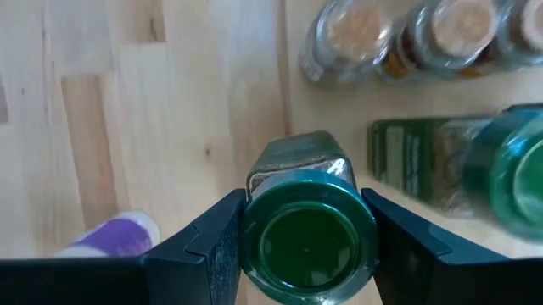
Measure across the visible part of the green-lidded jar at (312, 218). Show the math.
Actual size: about 3.9 cm
Opposite edges: (242, 218), (374, 218)
Size in the image = 374 - 242 = 132 px
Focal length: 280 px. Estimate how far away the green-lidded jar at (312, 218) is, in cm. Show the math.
Distance = focal length * actual size / size in the image = 280 * 3.9 / 132 = 8.3 cm
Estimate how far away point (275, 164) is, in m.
0.106
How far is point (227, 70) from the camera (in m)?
0.225
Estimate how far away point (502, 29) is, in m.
0.134
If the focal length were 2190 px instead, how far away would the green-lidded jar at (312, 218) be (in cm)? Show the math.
Distance = focal length * actual size / size in the image = 2190 * 3.9 / 132 = 64.7 cm
